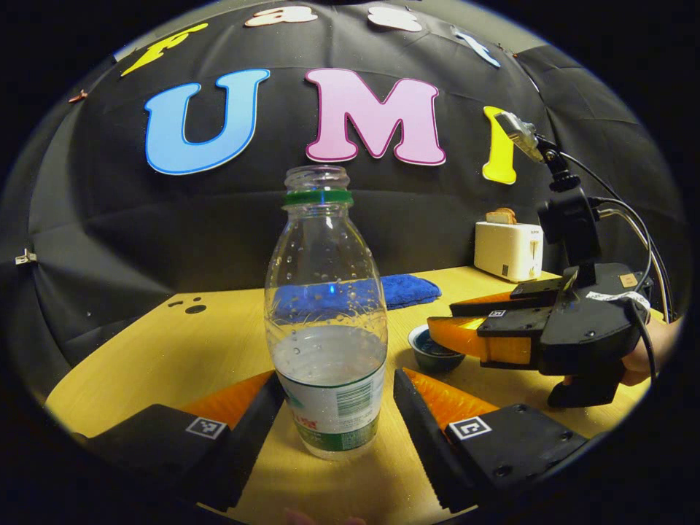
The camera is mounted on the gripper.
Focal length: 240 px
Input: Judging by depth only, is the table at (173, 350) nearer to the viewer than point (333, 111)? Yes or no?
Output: yes
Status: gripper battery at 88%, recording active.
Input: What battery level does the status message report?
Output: The gripper battery is at 88%.
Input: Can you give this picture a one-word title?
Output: Robotics
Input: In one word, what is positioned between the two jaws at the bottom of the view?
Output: Bottle
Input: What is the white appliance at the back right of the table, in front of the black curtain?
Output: A toaster
